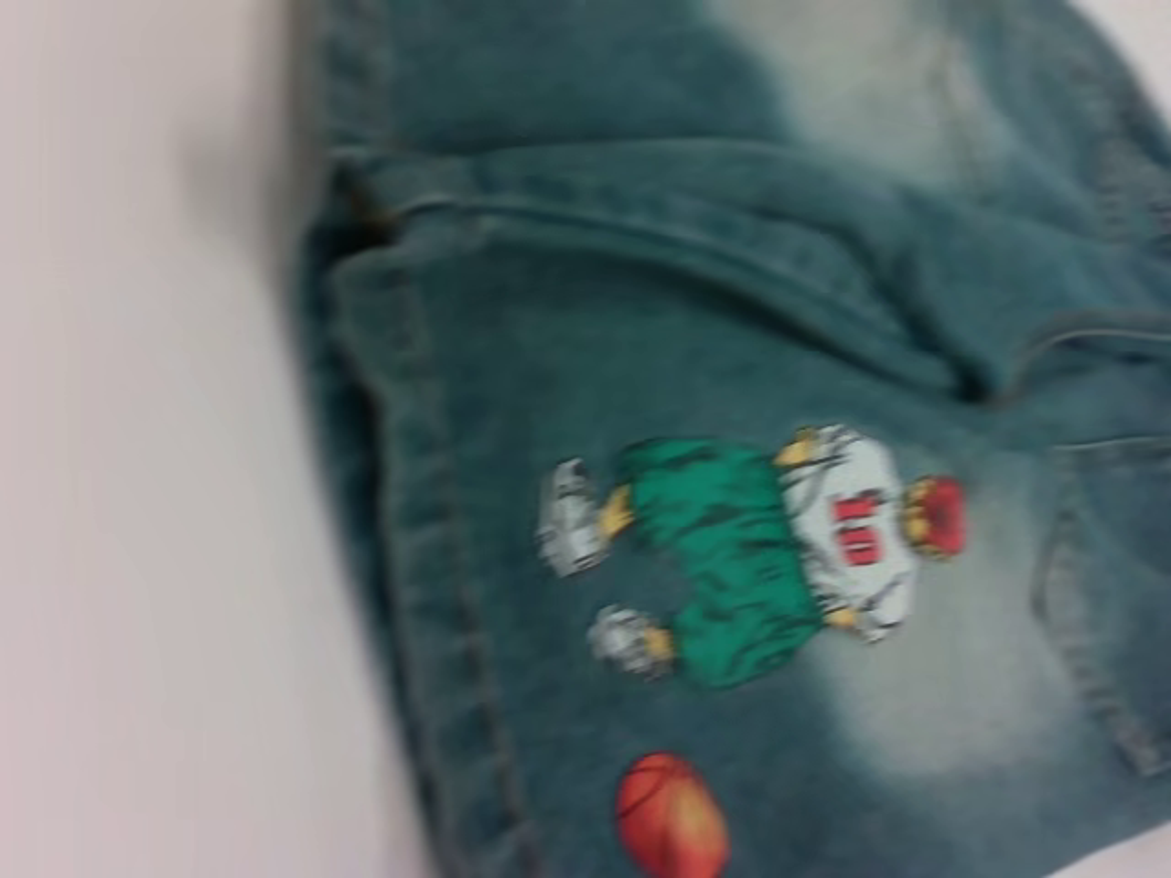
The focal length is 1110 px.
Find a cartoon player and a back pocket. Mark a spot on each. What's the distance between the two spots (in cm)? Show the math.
Cartoon player: pixel (802, 540), depth ~ 27.7 cm
Back pocket: pixel (1104, 593), depth ~ 36.5 cm
Difference across the image ~ 11.8 cm
Depth difference = 36.5 - 27.7 = 8.8 cm
Total distance = sqrt(difference across the image**2 + depth difference**2) = sqrt(11.8**2 + 8.8**2) = 14.7 cm
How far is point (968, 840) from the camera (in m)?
0.292
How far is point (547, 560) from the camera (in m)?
0.221
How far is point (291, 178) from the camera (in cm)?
21.0
